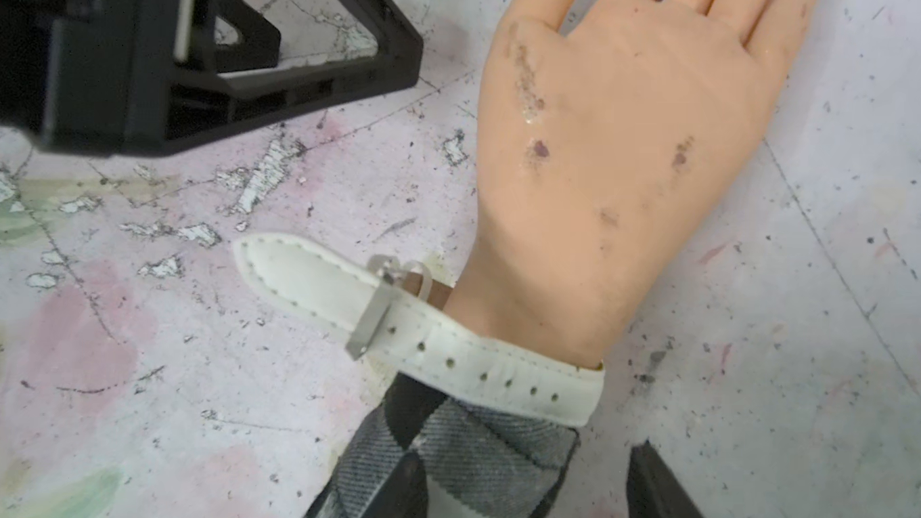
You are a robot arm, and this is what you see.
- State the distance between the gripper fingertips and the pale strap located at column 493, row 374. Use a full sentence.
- The gap between the jaw tips and the pale strap is about 2.0 cm.
